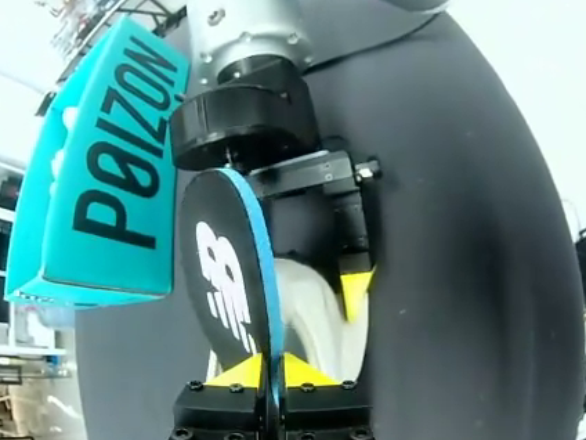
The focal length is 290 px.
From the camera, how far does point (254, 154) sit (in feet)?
0.55

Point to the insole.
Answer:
(225, 271)

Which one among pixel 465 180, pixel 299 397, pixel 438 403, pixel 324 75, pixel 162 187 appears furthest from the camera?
pixel 162 187

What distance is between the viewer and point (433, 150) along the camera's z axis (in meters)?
0.22

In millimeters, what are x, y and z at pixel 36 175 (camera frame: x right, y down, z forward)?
(-467, -97, 379)

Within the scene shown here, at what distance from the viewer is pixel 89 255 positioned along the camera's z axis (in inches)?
8.79

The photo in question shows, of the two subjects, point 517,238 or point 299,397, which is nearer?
point 299,397

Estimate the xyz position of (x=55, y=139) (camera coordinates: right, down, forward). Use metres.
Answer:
(-0.465, -0.176, 0.424)

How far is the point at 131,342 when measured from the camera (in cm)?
32.2

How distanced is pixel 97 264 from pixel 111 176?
96 millimetres

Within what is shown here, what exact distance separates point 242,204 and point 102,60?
1.090 ft

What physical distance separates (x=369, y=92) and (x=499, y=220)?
17.0 cm

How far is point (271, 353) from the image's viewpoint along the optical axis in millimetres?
107

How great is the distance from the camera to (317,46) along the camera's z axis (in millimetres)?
315

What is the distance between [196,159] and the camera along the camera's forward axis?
0.15 m

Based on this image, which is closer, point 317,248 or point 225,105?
point 225,105

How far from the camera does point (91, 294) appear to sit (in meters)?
0.25

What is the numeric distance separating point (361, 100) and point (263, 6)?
135 mm
